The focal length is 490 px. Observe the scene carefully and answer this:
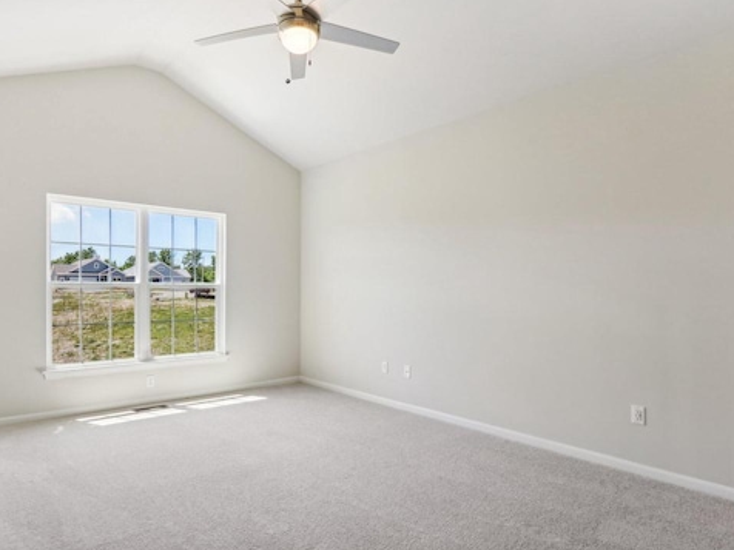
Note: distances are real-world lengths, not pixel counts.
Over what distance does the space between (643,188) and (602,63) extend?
89 centimetres

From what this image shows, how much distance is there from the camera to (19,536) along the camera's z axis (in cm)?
223

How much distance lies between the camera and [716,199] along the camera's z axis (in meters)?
3.04

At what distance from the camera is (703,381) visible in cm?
307

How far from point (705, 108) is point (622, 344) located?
1.51 meters

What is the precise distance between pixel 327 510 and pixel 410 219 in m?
2.90

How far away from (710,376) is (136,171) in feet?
16.1

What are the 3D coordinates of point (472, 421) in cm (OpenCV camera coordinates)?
(89, 125, 424)

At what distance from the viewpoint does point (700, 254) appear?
309cm

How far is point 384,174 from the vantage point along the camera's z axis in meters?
5.08

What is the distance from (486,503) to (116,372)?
3.59 meters

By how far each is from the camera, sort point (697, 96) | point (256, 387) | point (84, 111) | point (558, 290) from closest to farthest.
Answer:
1. point (697, 96)
2. point (558, 290)
3. point (84, 111)
4. point (256, 387)

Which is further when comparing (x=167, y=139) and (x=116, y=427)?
(x=167, y=139)

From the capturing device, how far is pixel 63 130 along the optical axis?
432cm

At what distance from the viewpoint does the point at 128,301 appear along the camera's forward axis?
4.80 m

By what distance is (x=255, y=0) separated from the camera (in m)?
3.50

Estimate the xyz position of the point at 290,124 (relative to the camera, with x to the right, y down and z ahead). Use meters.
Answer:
(-0.81, -1.58, 5.16)

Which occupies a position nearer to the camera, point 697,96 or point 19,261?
point 697,96

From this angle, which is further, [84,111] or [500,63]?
[84,111]

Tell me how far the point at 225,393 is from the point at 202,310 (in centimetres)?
96

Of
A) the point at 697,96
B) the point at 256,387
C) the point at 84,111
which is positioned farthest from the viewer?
the point at 256,387

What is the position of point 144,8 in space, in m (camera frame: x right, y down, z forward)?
(-1.65, -1.96, 3.57)

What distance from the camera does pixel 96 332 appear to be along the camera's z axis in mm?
4560
